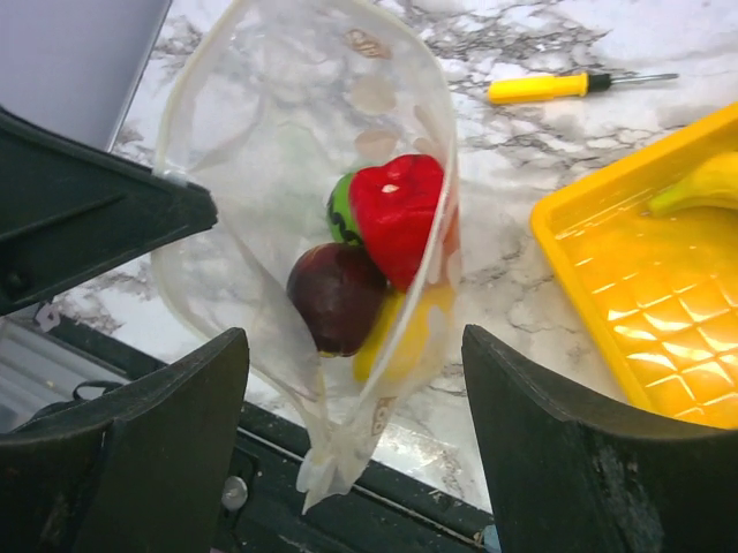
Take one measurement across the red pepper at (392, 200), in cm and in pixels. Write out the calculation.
Physical size: about 7.2 cm
Edge pixels: (375, 263), (404, 156)
Size in the image = sqrt((404 - 375)^2 + (263 - 156)^2) = 111 px
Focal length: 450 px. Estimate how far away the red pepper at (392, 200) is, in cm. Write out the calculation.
Depth = focal length * physical size / size in the image = 450 * 7.2 / 111 = 29.2 cm
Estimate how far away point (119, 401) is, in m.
0.088
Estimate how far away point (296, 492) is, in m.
0.405
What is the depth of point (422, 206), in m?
0.276
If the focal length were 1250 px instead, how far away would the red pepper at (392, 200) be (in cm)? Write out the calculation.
Depth = focal length * physical size / size in the image = 1250 * 7.2 / 111 = 81.1 cm
